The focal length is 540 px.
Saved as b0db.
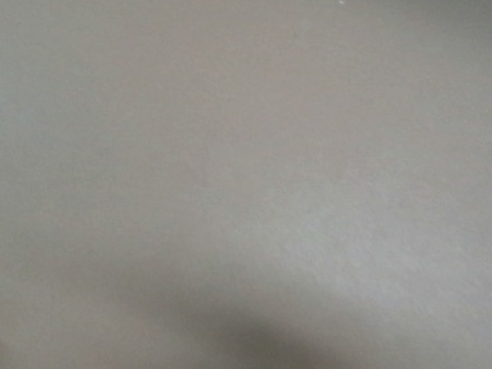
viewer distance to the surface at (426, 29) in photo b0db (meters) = 0.40
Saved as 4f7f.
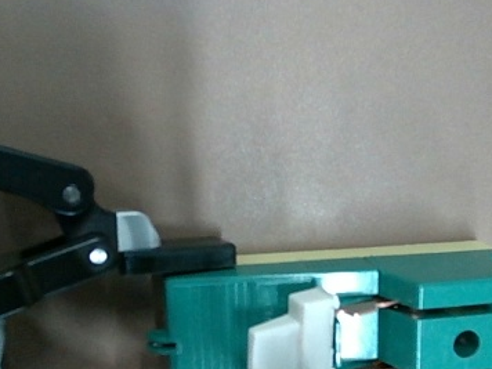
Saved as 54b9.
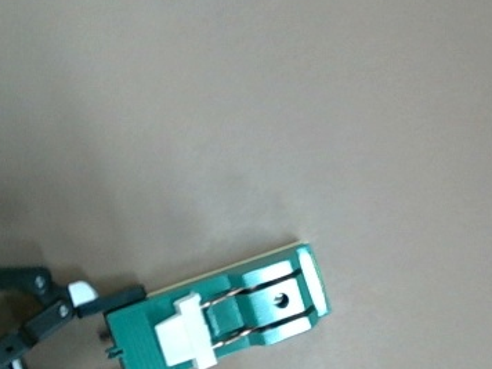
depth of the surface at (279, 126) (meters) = 0.33
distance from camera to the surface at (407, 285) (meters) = 0.34
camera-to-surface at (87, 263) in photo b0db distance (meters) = 0.41
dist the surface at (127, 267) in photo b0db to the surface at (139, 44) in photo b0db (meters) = 0.17
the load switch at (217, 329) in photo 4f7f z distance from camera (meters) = 0.17
